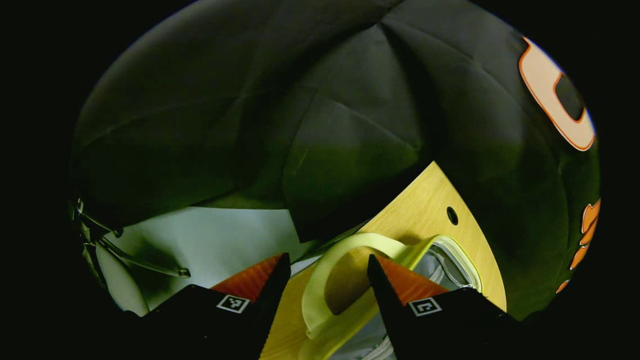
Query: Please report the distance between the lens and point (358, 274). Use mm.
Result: 156 mm from the camera.
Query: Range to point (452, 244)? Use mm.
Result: I'd say 185 mm.
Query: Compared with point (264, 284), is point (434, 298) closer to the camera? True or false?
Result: true
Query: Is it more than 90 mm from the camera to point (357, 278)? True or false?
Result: true
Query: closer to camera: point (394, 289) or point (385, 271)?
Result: Point (394, 289), I think.
